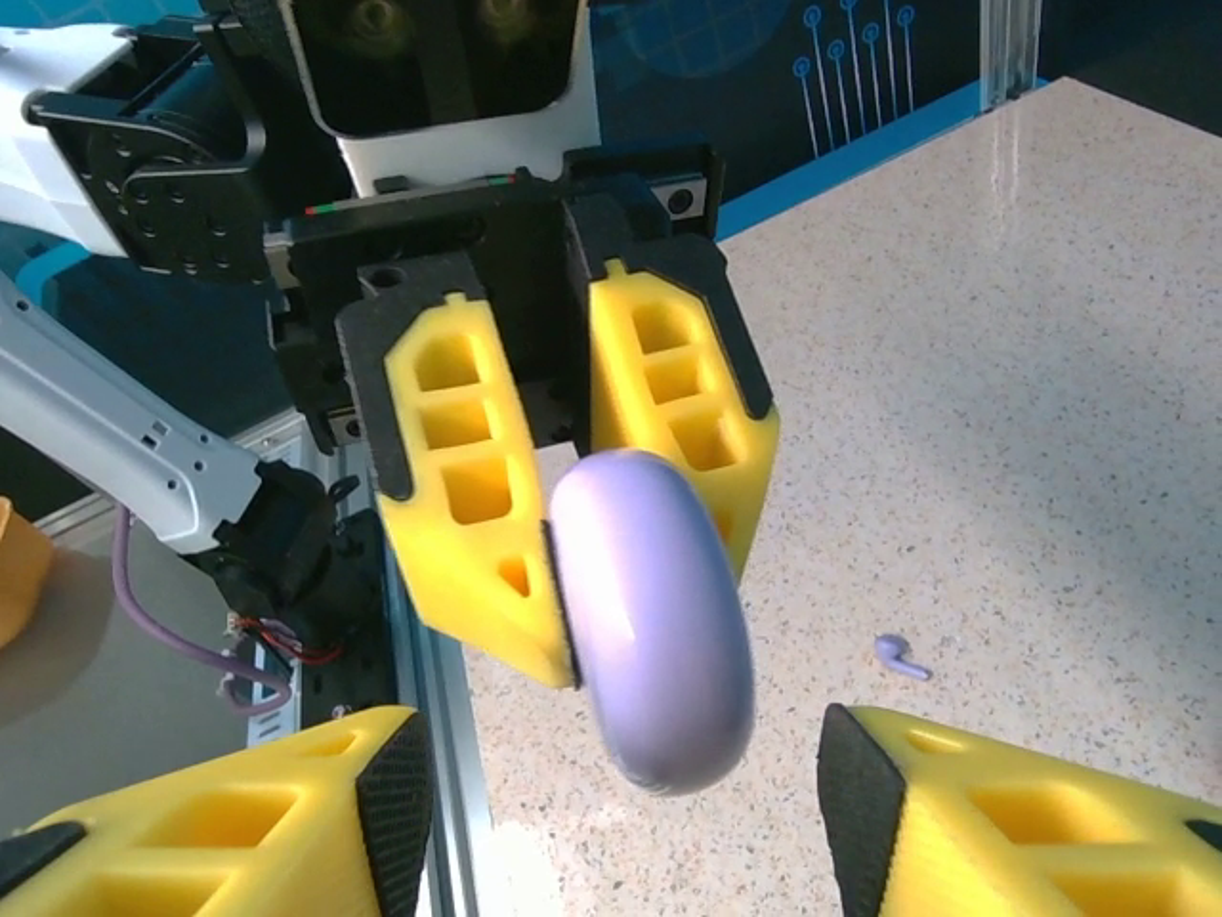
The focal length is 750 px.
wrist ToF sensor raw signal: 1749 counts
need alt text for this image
A yellow robot gripper holds a lavender rounded object above a speckled table while a second gripper waits open in the foreground.
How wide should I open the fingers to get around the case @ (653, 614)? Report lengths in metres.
around 0.024 m
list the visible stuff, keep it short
Yellow gripper fingers, robot arm parts, lavender rounded object, lavender earbud, speckled table, purple cable, orange object at left edge
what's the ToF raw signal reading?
The wrist ToF raw signal reads 1749 counts.
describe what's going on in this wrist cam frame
Another robot arm's yellow gripper is holding a smooth lavender rounded case-like object over a speckled light tabletop. A small lavender earbud lies on the table, and the camera's own yellow and black fingers are open at the bottom of the frame. Dark panels with blue markings are visible in the background.
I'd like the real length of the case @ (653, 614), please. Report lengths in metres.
around 0.047 m
